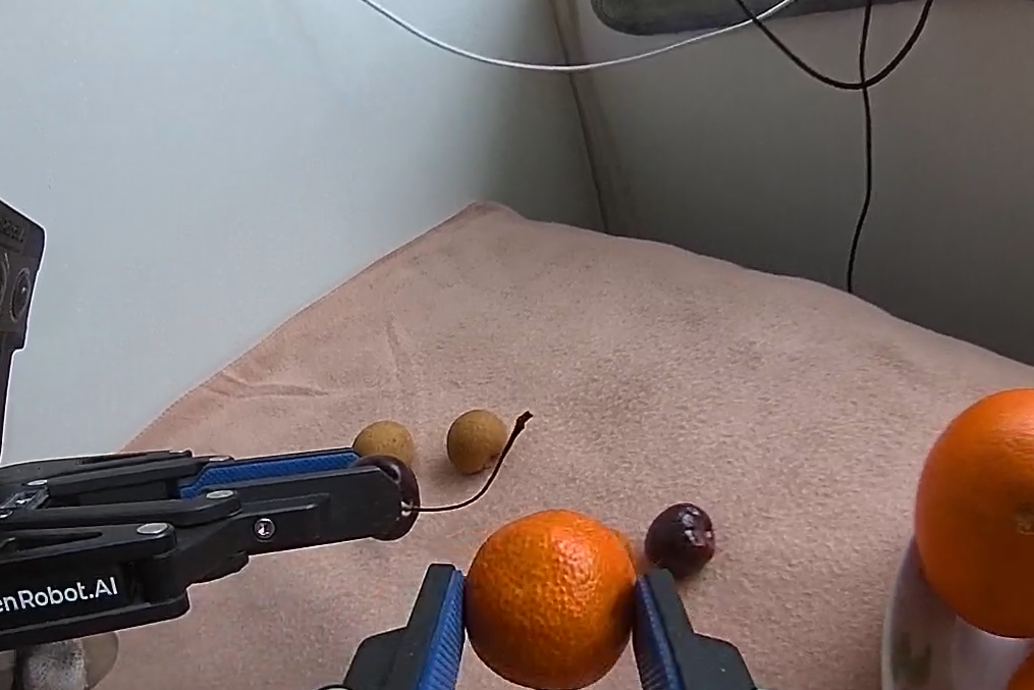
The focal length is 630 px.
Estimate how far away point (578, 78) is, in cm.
49.6
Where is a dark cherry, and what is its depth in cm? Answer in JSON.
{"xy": [681, 539], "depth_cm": 20.5}
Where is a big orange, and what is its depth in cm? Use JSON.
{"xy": [1026, 507], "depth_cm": 10.4}
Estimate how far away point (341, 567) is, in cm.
24.9
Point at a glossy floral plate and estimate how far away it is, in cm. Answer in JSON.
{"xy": [946, 673], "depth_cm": 14.2}
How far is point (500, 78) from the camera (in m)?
0.45
